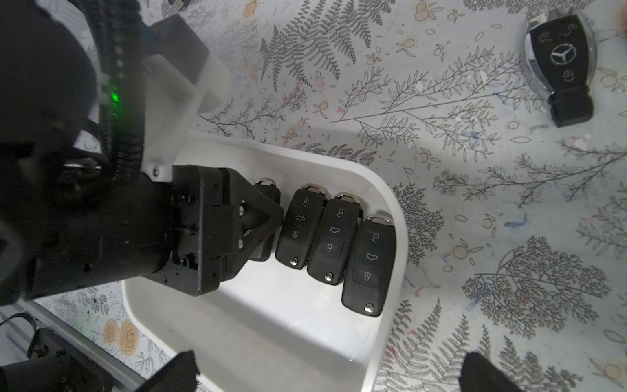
Operator: In terms of distance from the camera, by what margin does the spot at (x=371, y=27) exceed the spot at (x=411, y=128) in m?
Robot: ~0.038 m
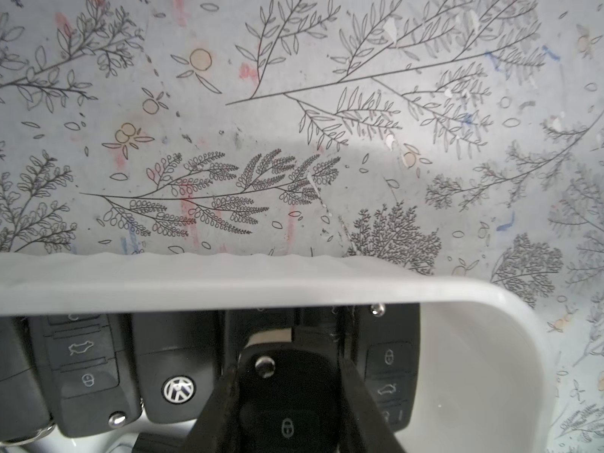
Operator: In terms of distance from the camera, by what margin does the spot at (x=563, y=60) exceed the spot at (x=311, y=168) in m?
Robot: ~0.026 m
